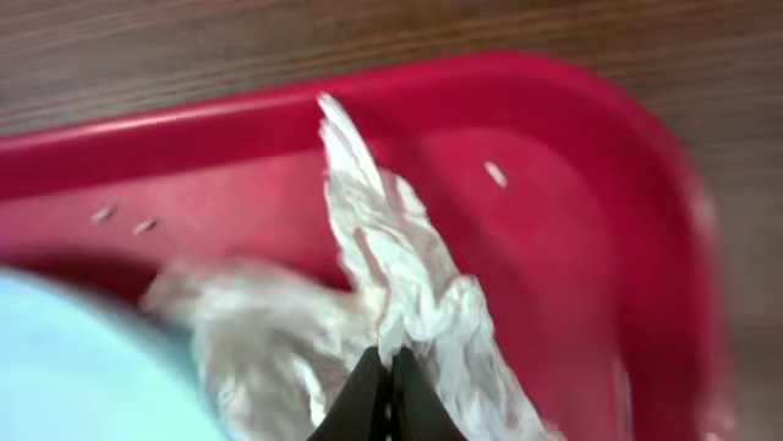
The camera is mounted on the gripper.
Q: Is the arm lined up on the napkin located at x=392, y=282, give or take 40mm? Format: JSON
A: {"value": true}
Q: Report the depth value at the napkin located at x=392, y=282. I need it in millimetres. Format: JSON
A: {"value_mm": 91}
